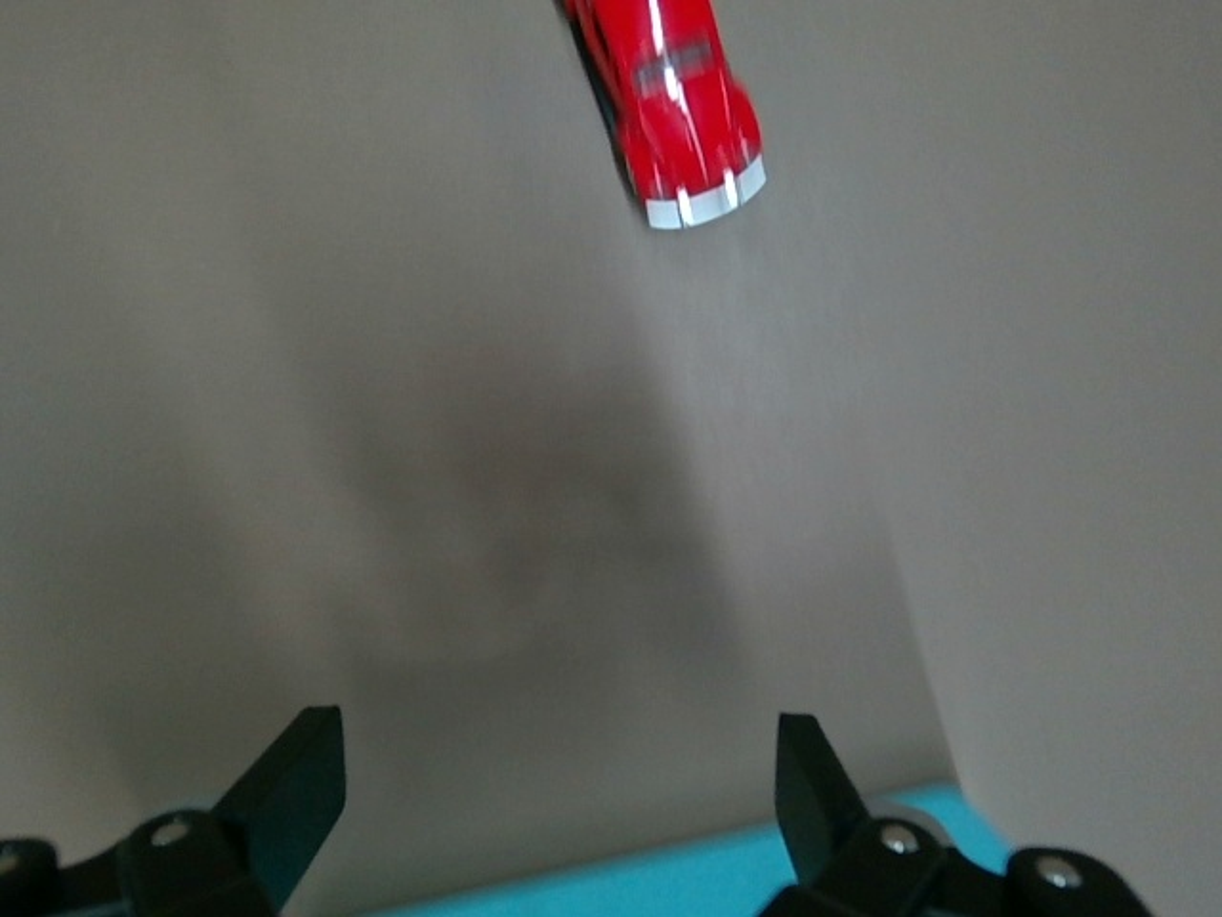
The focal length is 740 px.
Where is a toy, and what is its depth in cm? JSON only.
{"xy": [667, 106], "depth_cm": 23.9}
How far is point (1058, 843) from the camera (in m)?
0.318
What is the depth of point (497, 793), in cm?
30.8
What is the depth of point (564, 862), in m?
0.313
